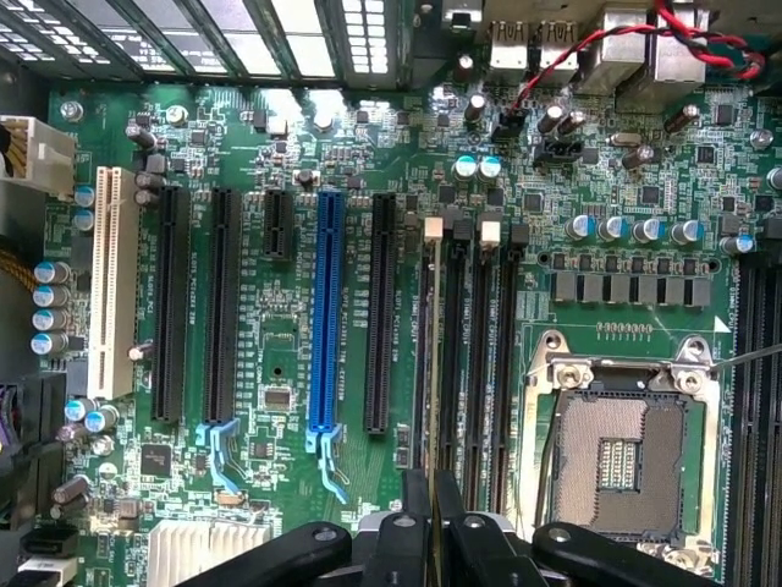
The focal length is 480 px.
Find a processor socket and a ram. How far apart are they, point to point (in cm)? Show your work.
Processor socket: pixel (618, 459), depth ≈ 18.7 cm
Ram: pixel (428, 367), depth ≈ 18.9 cm
Gap in the image plane ≈ 8.3 cm
Depth gap = 18.9 − 18.7 = 0.2 cm
Distance = √(gap in the image plane² + depth gap²) = √(8.3² + 0.2²) = 8.3 cm
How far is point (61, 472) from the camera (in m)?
0.19
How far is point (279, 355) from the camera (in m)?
0.19
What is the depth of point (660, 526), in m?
0.19
